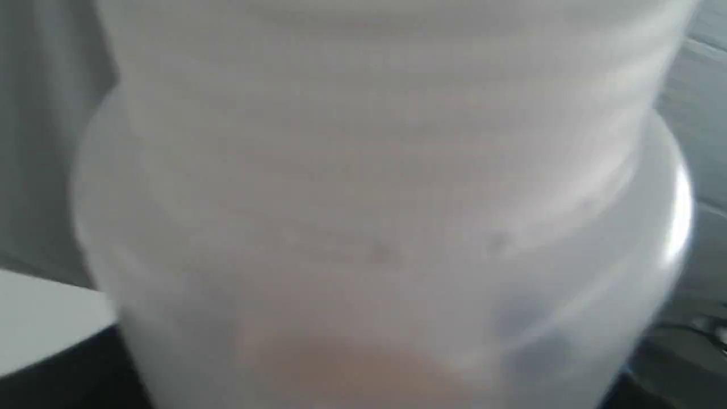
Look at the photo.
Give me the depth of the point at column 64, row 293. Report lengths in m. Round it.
0.50 meters
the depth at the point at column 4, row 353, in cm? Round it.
43 centimeters
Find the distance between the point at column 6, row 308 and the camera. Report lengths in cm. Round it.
46 centimeters
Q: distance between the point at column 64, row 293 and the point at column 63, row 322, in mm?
37 millimeters
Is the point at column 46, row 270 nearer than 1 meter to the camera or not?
Yep
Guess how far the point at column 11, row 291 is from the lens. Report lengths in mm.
479 millimeters
